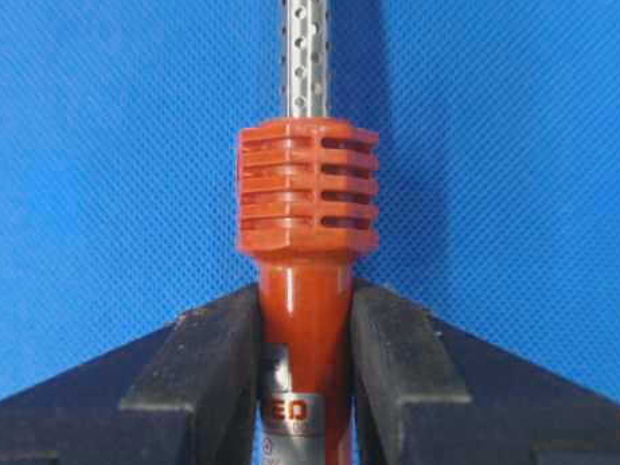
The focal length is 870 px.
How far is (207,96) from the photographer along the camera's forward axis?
6.71 inches

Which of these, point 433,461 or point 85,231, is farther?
point 85,231

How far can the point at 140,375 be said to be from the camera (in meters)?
0.10

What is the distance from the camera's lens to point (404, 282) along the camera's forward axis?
168mm

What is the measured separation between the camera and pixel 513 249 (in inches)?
6.54

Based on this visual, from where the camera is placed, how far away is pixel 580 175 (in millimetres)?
165

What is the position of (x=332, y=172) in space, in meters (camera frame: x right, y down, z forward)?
(0.004, -0.010, 0.146)

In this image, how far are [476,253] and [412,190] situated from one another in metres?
0.02

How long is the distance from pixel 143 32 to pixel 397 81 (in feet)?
0.16

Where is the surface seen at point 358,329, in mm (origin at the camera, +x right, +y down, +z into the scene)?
(8, 15, 138)

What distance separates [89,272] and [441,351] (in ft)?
0.30

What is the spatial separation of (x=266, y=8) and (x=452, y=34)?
0.116 ft

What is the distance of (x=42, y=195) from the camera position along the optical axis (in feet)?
0.57

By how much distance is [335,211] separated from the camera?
0.14 m

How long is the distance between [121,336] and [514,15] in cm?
9.9

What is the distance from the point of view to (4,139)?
174 mm

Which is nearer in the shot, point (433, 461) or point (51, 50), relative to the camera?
point (433, 461)

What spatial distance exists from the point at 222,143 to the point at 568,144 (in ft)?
0.21

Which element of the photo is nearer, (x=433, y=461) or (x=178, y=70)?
(x=433, y=461)

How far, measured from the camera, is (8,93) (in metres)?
0.17

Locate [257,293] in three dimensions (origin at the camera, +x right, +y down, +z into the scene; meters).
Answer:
(-0.009, 0.011, 0.152)
